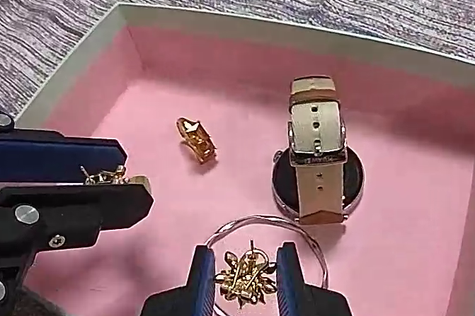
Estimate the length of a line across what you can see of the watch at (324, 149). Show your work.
Real size ≈ 1.9 cm
Edge pixels: (289, 151), (346, 149)
Apparent size = sqrt((346 - 289)^2 + (151 - 149)^2) = 57 px
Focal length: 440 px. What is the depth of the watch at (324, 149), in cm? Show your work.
Depth = focal length * real size / apparent size = 440 * 1.9 / 57 = 14.7 cm
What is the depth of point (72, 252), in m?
0.188
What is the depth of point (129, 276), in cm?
17.9
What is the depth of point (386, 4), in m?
0.257
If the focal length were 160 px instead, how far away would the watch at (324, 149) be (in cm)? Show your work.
Depth = focal length * real size / apparent size = 160 * 1.9 / 57 = 5.3 cm
